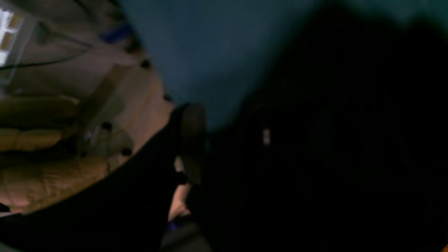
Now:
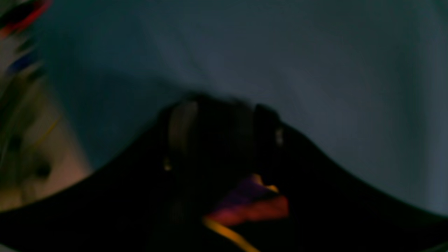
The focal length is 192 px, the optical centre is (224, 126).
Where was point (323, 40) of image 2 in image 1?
out of view
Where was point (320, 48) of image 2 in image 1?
out of view
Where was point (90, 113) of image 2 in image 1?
[190, 68]
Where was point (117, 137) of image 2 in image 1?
[216, 89]
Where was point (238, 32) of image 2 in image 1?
out of view
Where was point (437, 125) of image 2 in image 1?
out of view
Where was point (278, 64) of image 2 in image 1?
out of view
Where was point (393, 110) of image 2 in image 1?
out of view
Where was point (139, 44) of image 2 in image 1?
out of view
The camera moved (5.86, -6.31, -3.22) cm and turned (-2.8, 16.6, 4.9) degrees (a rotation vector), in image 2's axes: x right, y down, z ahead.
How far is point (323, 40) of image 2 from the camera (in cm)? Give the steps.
In image 1: out of view, so can't triangulate
Depth by eye: about 18.7 cm
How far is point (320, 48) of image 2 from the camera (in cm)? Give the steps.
In image 1: out of view, so can't triangulate
Depth by eye: about 18.8 cm
